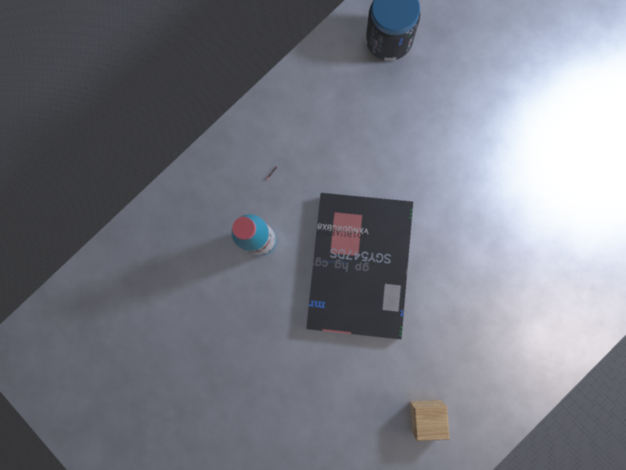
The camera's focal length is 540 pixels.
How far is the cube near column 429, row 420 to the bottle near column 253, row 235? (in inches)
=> roughly 14.9 inches
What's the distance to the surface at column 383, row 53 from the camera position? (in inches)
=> roughly 34.9 inches
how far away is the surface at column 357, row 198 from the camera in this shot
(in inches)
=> roughly 34.2 inches
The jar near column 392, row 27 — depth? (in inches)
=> roughly 32.1 inches
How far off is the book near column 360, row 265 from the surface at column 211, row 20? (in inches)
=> roughly 45.4 inches
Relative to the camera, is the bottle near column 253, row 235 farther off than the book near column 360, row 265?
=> no
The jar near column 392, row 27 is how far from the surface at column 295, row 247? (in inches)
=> roughly 14.7 inches
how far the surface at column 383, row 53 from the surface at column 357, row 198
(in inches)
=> roughly 9.6 inches
